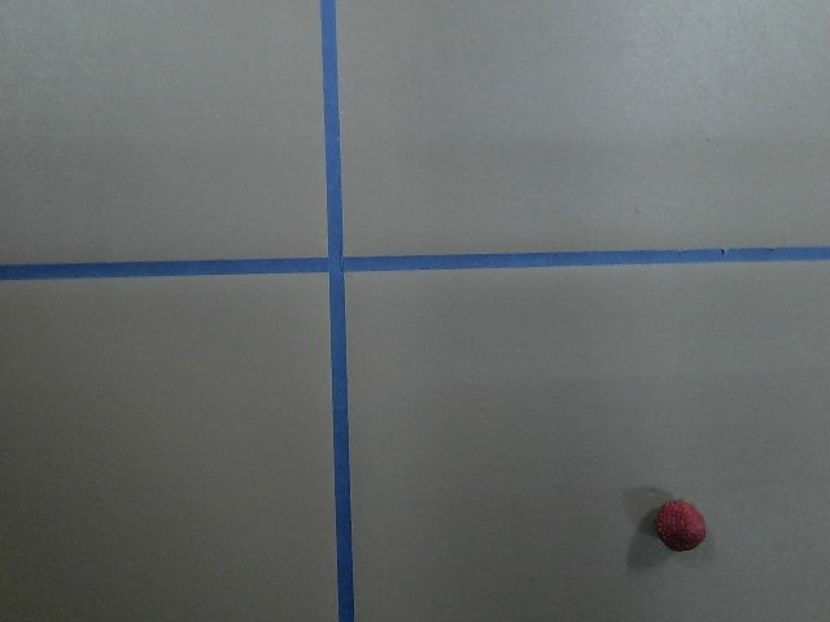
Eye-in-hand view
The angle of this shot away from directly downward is 5 deg.
